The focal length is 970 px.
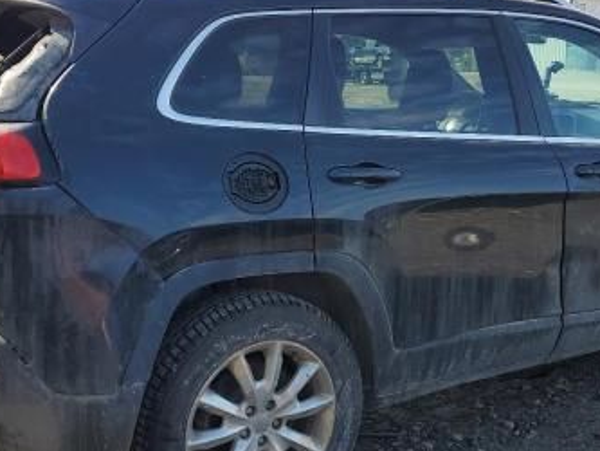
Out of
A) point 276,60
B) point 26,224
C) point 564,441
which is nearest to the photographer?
point 26,224

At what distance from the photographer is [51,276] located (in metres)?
2.84

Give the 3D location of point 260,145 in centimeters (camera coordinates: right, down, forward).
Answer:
(-13, -26, 318)

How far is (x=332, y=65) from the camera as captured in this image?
11.3 ft

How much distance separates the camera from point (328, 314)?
11.3 feet

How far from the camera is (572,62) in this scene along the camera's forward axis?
4306mm

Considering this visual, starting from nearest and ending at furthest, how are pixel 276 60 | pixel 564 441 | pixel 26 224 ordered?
pixel 26 224
pixel 276 60
pixel 564 441

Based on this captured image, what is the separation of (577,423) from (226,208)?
7.22 ft

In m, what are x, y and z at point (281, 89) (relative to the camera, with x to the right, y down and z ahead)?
(-0.06, -0.46, 3.33)

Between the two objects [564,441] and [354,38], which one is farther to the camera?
[564,441]

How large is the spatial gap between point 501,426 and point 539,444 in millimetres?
218

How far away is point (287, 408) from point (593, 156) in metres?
1.73

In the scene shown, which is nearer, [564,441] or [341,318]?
[341,318]

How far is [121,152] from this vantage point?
294cm

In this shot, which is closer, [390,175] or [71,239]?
[71,239]

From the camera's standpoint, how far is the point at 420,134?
3561mm

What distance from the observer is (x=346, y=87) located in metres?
3.46

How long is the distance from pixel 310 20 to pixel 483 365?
1.49m

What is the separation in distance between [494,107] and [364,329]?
1.07 meters

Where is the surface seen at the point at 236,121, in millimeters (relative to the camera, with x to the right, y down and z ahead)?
(-205, -338, 3180)

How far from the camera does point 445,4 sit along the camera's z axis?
12.5 ft

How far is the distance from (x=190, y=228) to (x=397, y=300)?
2.87ft

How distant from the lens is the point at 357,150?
3.37 metres
